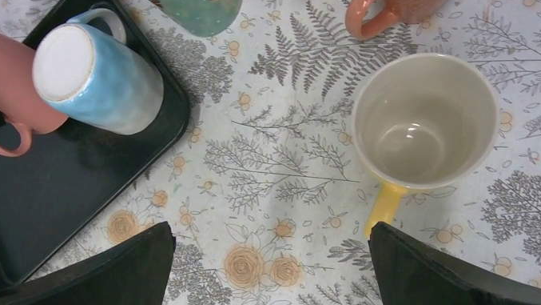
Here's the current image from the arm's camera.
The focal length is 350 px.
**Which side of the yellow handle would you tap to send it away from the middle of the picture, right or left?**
Left

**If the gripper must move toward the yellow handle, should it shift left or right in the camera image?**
Right

